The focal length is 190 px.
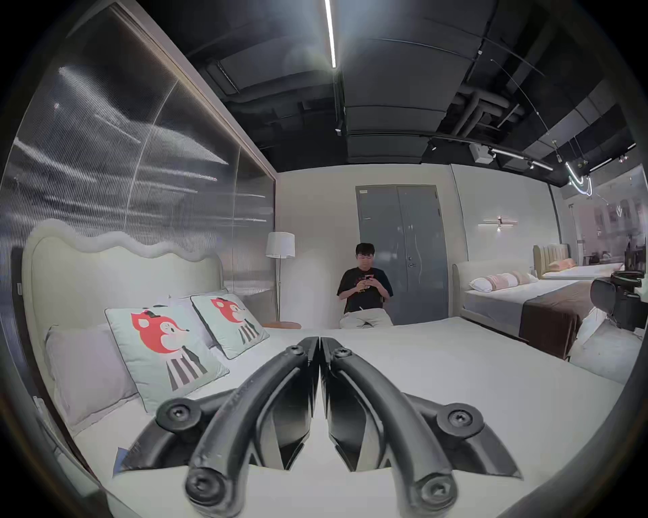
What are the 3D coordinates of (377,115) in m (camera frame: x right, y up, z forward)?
(0.662, 1.785, 1.895)

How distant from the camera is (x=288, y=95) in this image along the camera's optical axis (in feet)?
7.080

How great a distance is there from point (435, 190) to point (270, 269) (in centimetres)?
308.2

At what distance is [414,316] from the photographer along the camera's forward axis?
2.796 meters

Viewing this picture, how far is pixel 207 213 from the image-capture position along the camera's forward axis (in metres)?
1.464

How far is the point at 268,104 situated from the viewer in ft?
7.532

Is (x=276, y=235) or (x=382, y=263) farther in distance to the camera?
(x=382, y=263)

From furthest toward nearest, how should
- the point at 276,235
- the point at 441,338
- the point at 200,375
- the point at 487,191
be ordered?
the point at 487,191
the point at 276,235
the point at 441,338
the point at 200,375

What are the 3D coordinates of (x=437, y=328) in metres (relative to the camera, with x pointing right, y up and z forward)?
(0.756, -0.469, 1.089)

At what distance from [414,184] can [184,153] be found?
3.263 metres

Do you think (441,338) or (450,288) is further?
(450,288)

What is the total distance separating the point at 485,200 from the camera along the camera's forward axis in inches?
106.03

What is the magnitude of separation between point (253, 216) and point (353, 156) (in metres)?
1.886

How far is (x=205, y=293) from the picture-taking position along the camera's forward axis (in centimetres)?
128.6

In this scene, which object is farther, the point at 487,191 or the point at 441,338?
the point at 487,191

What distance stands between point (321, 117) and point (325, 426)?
4016 mm

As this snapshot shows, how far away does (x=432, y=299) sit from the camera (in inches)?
109.38

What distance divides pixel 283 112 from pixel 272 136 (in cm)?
71.5

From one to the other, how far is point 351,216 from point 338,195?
43.5cm

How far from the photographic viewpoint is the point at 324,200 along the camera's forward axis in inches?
121.93

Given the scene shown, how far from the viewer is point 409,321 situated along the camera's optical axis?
280.1 centimetres

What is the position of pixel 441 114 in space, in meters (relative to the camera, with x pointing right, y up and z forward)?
(1.492, 1.845, 1.683)

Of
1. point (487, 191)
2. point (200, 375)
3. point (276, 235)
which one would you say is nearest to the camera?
point (200, 375)
